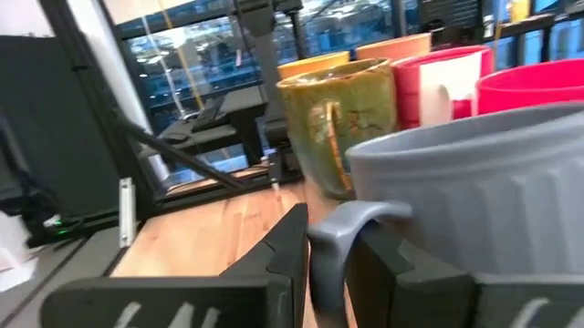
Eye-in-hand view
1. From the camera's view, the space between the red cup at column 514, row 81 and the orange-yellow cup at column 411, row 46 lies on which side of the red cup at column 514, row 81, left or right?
left
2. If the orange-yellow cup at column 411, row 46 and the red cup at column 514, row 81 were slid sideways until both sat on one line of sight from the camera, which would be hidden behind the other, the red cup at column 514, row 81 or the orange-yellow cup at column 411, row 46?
the orange-yellow cup
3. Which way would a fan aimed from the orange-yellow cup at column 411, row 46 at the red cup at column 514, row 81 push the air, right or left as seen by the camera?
right
